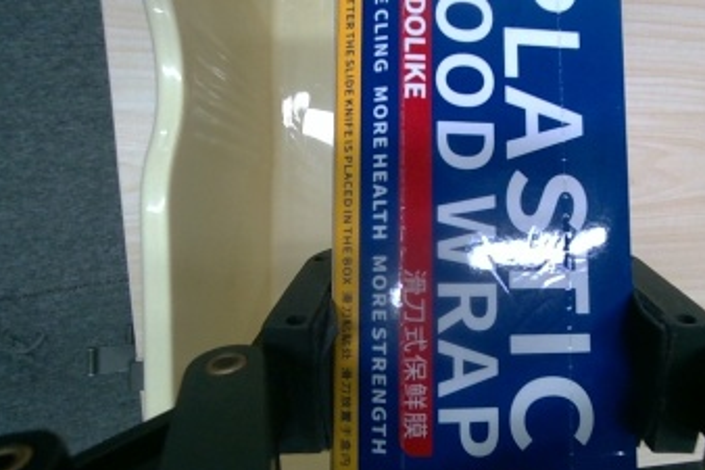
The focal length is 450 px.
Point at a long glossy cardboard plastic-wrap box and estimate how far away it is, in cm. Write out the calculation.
Position in the image: (482, 283)
Edge pixels: (334, 250), (628, 250)
Size in pixels = 628 − 334 = 294 px
Physical size ≈ 5.4 cm
Depth = focal length × physical size ÷ size in pixels = 450 × 5.4 ÷ 294 = 8.3 cm
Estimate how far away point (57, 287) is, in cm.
96.7
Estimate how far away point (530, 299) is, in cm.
8.1
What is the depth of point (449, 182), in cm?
8.2
